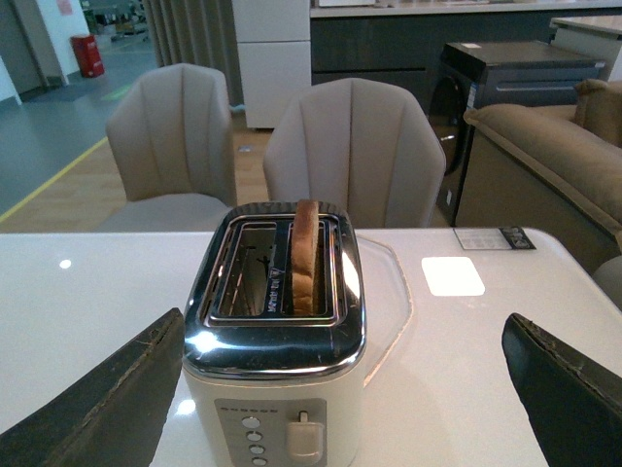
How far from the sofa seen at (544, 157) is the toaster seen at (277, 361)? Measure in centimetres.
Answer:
129.8 centimetres
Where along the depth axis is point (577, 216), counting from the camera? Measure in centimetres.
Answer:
112.1 centimetres
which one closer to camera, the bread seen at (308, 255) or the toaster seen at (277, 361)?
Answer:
the toaster
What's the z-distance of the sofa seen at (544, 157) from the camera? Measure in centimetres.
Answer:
124.9 centimetres
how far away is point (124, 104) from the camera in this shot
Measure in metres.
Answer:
1.349 metres
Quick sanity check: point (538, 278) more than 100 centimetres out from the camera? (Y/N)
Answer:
N
